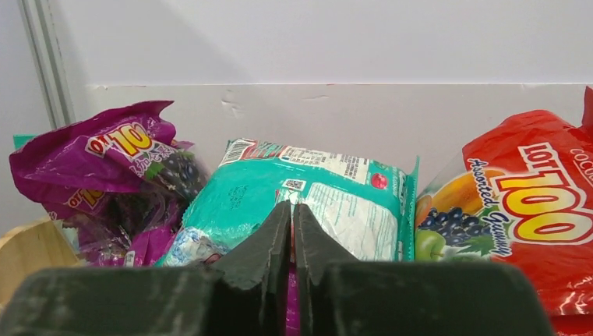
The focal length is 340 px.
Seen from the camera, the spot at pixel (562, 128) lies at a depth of 17.7 cm.
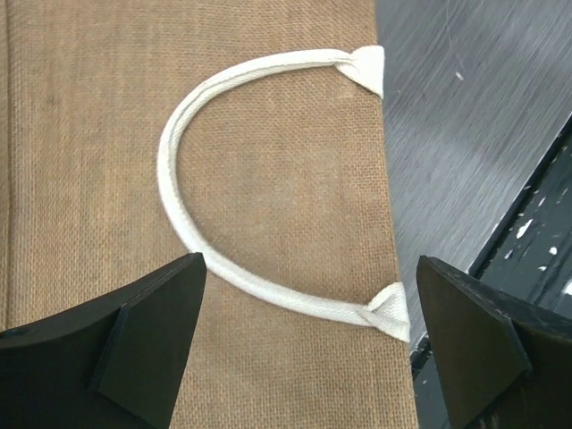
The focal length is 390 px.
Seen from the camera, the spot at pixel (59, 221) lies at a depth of 25.9 cm.
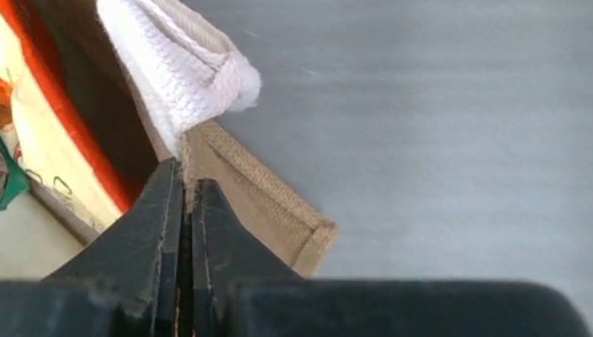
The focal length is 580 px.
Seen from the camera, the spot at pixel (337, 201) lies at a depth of 39.4 cm.
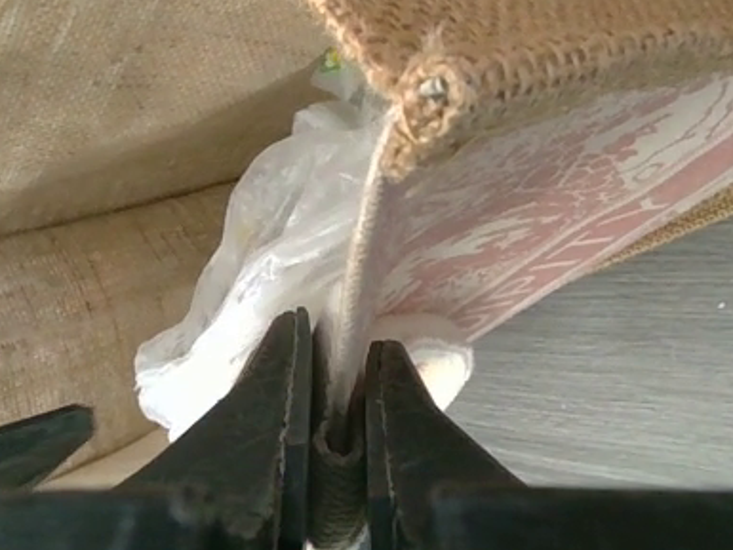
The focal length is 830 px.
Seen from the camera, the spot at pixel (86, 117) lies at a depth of 28.6 cm.
